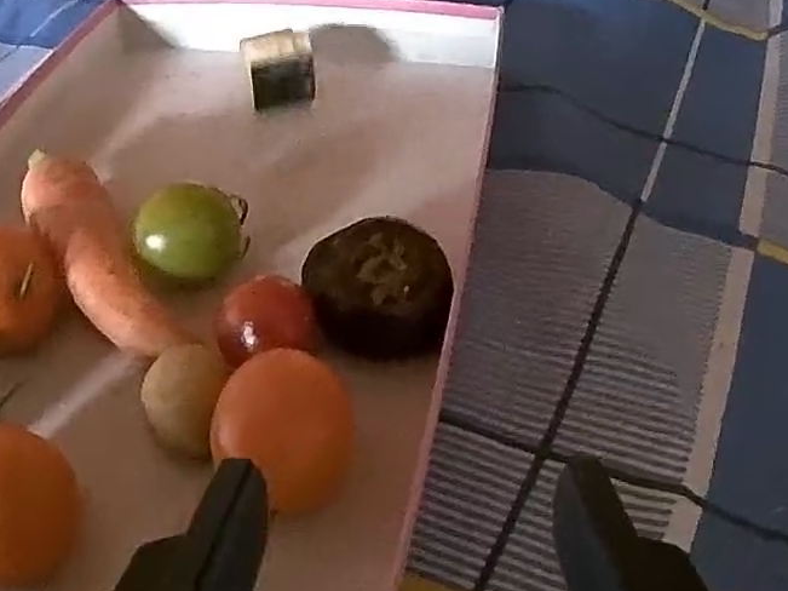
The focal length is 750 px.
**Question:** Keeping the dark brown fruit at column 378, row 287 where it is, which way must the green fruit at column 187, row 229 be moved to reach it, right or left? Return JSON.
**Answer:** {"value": "right"}

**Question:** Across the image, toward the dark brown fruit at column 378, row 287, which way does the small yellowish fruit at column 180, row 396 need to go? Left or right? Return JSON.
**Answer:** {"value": "right"}

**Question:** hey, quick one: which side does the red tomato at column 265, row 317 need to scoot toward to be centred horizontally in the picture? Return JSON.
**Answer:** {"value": "right"}

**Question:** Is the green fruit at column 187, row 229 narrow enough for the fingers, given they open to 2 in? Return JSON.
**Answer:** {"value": true}

